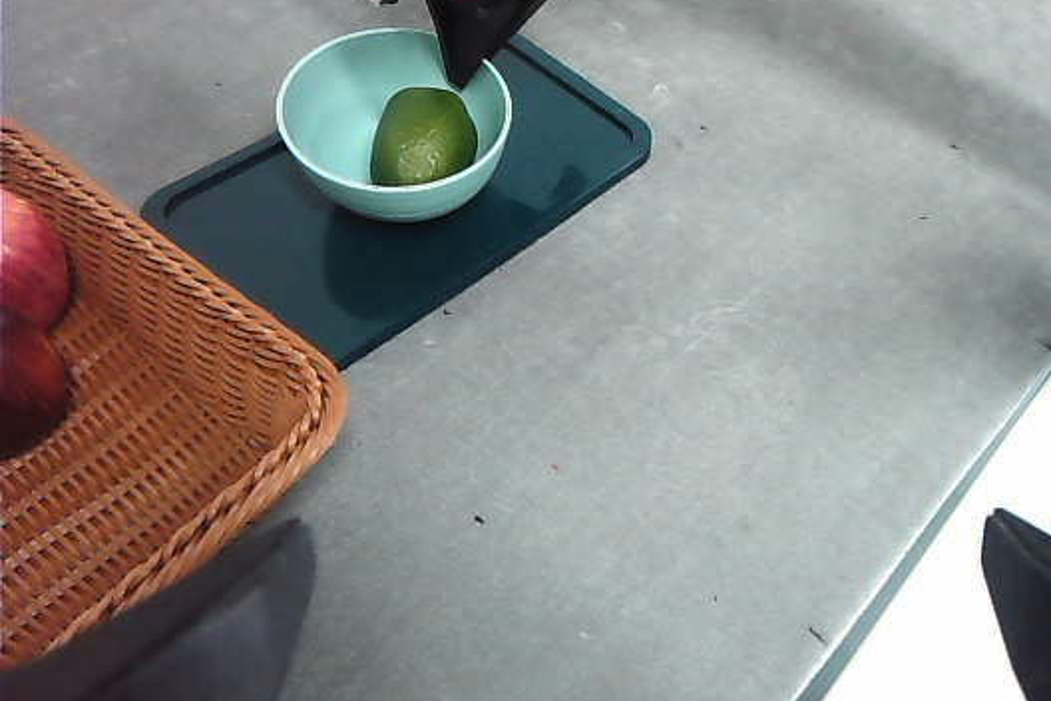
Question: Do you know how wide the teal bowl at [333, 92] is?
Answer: 119 mm

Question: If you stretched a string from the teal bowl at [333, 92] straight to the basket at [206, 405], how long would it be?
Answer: 190 mm

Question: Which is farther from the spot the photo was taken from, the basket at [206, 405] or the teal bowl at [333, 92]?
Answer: the teal bowl

